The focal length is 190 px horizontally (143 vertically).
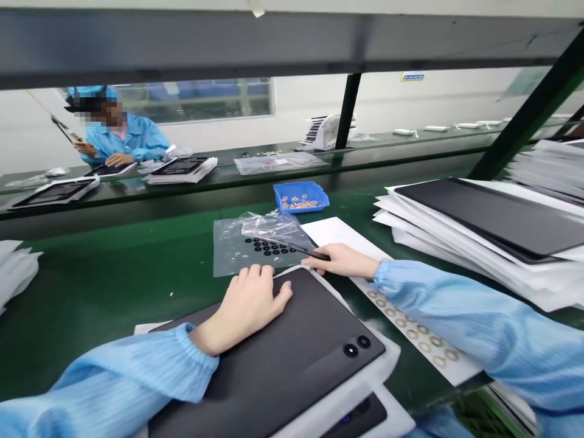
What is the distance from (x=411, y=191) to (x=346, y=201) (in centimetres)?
15.6

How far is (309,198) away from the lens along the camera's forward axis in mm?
570

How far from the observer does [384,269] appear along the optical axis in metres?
0.256

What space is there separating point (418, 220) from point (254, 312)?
0.351 m

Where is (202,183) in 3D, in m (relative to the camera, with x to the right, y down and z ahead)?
(-0.368, -0.196, 0.742)

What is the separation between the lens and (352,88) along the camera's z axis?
34.52 inches

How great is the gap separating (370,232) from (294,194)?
0.252 m

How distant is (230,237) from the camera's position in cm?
40.2

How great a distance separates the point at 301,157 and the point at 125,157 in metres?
0.980

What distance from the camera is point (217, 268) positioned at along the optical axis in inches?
12.92

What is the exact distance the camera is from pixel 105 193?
79.4 cm

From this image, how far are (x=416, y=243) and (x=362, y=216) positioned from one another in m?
0.134

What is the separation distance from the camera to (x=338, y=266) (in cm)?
28.1

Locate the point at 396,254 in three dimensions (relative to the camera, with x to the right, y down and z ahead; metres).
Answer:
(0.191, 0.086, 0.373)

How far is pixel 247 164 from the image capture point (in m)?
0.887

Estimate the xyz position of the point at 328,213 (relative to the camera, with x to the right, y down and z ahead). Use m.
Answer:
(0.090, -0.018, 0.485)

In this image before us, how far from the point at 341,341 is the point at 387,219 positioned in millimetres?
306

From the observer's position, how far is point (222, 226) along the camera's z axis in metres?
0.438
